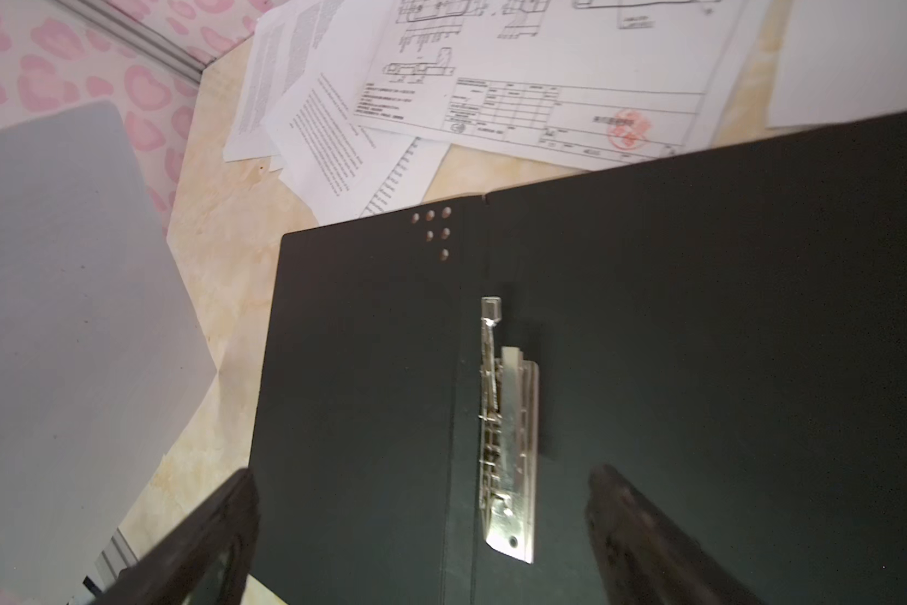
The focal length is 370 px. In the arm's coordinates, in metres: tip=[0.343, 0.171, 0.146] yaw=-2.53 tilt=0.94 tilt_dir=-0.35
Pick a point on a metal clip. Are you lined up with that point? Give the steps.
Metal clip: pixel (509, 374)
Spot straight below the gripper: (569, 431)
Error right in the image ≈ -0.026 m
Error up in the image ≈ 0.028 m
Image right, in the arm's axes = (cos(yaw), sin(yaw)) = (cos(-2.53), sin(-2.53)) = (-0.819, -0.574)
Image up, in the arm's axes = (-sin(yaw), cos(yaw)) = (0.574, -0.819)
Move = error right × image right + error up × image up = -0.026 × (-0.819, -0.574) + 0.028 × (0.574, -0.819) = (0.037, -0.008) m
New position = tip + move = (0.343, 0.171) + (0.037, -0.008) = (0.380, 0.163) m
Distance to move = √(0.037² + (-0.008)²) = 0.038 m
Lined up (within 0.02 m)? 0.038 ≥ 0.02, so no
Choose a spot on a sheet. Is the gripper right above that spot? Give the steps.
Sheet: pixel (571, 57)
Spot straight below the gripper: (569, 431)
Error right in the image ≈ 0.023 m
Error up in the image ≈ 0.212 m
Image right, in the arm's axes = (cos(yaw), sin(yaw)) = (cos(-2.53), sin(-2.53)) = (-0.819, -0.574)
Image up, in the arm's axes = (-sin(yaw), cos(yaw)) = (0.574, -0.819)
Move = error right × image right + error up × image up = 0.023 × (-0.819, -0.574) + 0.212 × (0.574, -0.819) = (0.103, -0.187) m
New position = tip + move = (0.343, 0.171) + (0.103, -0.187) = (0.446, -0.016) m
Distance to move = √(0.103² + (-0.187)²) = 0.213 m
Lined up (within 0.02 m)? 0.213 ≥ 0.02, so no
